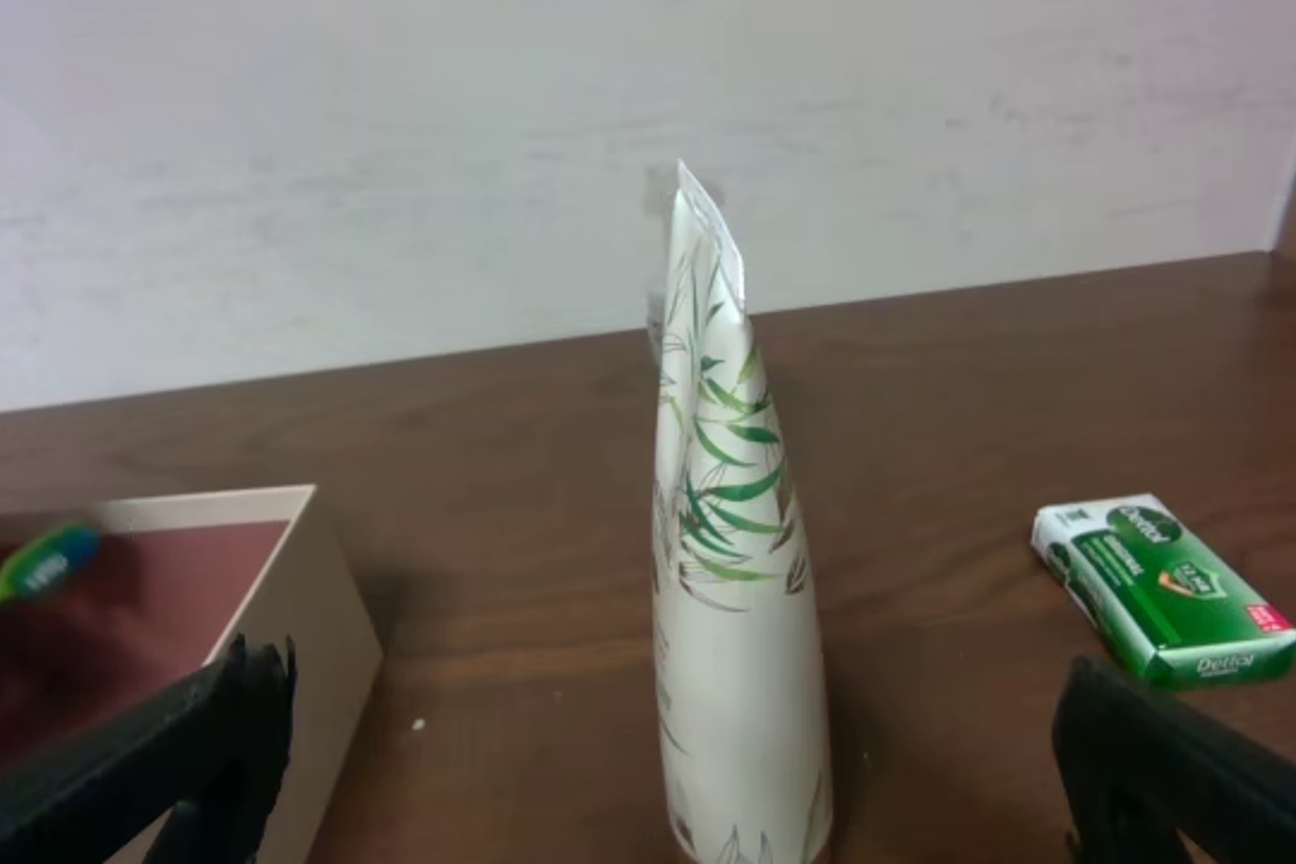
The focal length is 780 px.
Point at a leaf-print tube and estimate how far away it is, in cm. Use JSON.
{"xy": [738, 658], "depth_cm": 17.9}
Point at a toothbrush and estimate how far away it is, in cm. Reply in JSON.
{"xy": [61, 550], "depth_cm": 29.1}
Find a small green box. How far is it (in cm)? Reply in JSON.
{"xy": [1191, 627], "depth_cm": 27.4}
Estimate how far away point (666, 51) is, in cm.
50.5
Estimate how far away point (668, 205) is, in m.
0.556
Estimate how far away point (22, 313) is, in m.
0.560
